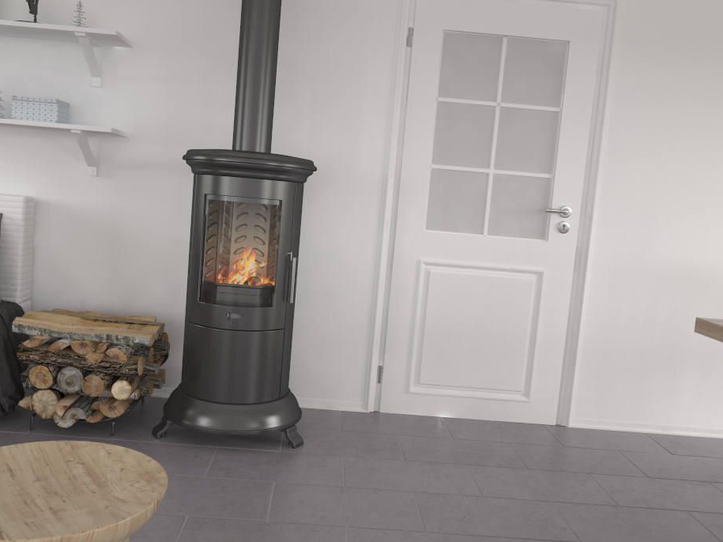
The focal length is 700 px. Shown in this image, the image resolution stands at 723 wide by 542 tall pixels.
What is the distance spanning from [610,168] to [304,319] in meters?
1.64

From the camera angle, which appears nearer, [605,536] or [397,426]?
[605,536]

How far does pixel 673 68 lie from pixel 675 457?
1803mm

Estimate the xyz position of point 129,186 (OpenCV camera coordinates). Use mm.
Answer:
(-1096, -397, 3279)

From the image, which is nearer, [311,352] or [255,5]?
[255,5]

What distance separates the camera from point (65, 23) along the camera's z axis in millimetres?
3186

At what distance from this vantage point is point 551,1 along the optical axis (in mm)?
3302

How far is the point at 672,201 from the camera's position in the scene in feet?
11.2

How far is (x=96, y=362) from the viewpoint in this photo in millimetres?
2698

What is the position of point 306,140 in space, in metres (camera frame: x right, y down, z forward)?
(-0.26, -0.62, 3.30)

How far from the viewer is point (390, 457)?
2.86m

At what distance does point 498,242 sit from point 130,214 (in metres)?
1.76

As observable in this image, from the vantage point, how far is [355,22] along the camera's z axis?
128 inches

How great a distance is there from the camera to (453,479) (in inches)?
106

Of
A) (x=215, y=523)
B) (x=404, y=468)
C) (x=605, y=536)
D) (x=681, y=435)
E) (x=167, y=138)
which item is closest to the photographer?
(x=215, y=523)

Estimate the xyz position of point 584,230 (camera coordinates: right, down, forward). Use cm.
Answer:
(108, -20, 341)

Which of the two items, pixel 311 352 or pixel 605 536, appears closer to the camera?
pixel 605 536

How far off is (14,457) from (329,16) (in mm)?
2480

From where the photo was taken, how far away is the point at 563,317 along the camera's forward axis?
3452 mm

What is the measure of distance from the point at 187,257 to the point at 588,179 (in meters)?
1.96

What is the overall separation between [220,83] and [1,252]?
1265mm

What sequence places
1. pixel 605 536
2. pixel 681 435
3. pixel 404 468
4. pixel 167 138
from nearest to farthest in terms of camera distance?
pixel 605 536
pixel 404 468
pixel 167 138
pixel 681 435

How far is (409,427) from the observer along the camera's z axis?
3.28 metres
